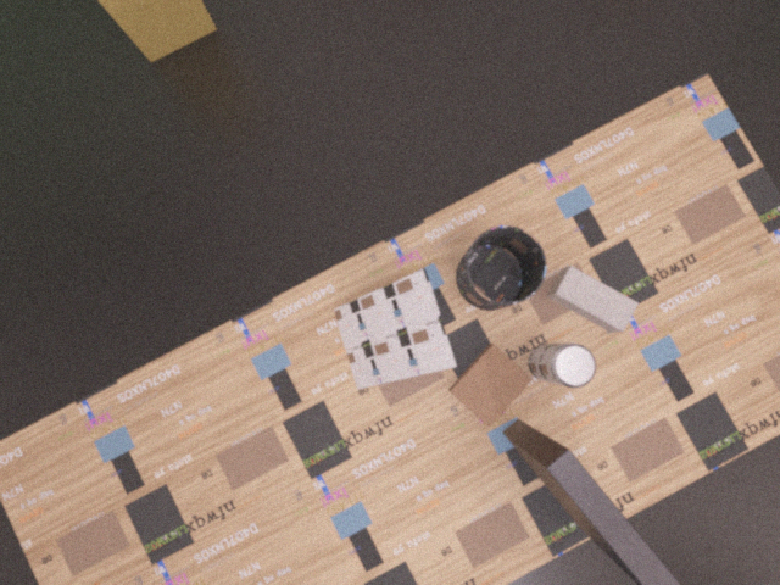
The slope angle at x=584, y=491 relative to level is 0 deg.
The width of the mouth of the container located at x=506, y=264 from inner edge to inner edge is 9.3 centimetres.
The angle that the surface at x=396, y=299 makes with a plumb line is 38 deg.
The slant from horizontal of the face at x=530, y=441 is 90 deg.
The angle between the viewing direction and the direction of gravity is 5 deg.
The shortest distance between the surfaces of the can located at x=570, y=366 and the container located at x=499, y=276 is 6.9 centimetres.
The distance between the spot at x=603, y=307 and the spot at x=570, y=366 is 13.5 centimetres.
